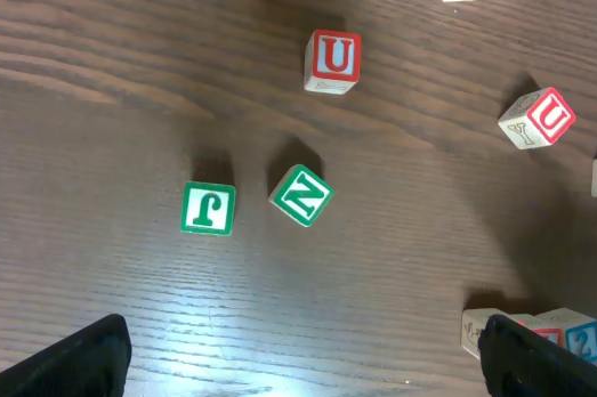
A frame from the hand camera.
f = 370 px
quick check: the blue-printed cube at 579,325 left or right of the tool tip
Right
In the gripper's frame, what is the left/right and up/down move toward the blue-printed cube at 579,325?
Right 0.201 meters; down 0.122 meters
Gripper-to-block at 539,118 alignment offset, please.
Right 0.165 meters; up 0.015 meters
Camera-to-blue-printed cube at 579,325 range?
Around 0.265 meters
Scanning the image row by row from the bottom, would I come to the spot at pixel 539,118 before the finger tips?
No
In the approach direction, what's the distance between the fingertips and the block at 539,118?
Around 0.185 meters
